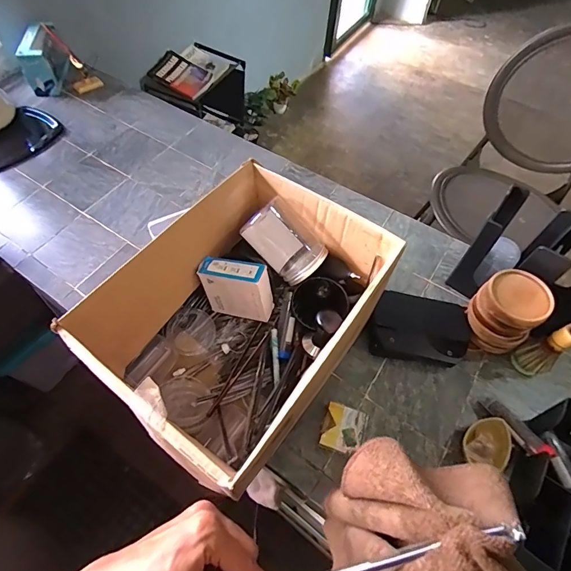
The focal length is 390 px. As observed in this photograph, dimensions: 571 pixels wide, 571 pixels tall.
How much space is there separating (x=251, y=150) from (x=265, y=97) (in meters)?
1.61

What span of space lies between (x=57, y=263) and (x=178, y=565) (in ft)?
2.35

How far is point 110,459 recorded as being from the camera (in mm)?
1650

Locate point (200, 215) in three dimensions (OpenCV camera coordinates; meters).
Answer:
(-0.137, -0.113, 0.605)

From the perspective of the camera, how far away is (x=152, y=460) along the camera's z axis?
68.24 inches

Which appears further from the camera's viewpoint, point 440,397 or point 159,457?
point 159,457

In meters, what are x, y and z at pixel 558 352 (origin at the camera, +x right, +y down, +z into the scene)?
(0.454, 0.109, 0.682)

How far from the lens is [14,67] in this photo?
3.773 feet

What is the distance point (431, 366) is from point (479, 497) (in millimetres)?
460

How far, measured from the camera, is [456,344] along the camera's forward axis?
0.74 meters

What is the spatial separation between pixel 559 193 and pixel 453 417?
1.11 m

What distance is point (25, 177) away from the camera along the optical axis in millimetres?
952

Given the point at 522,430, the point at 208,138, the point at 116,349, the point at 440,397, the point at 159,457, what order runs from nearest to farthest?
the point at 116,349 → the point at 522,430 → the point at 440,397 → the point at 208,138 → the point at 159,457

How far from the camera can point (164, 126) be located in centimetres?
110.1

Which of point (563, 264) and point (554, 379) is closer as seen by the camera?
point (563, 264)

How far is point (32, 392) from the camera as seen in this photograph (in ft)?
4.66

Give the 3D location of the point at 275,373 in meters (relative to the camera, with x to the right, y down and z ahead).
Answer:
(-0.018, 0.147, 0.664)

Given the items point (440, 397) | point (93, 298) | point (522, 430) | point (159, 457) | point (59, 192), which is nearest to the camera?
point (93, 298)

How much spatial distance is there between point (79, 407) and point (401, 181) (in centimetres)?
229.0

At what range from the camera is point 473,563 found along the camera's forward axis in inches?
9.81

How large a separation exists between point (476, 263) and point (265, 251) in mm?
400

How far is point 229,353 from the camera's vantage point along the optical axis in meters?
0.70

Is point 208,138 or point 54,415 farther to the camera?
point 54,415
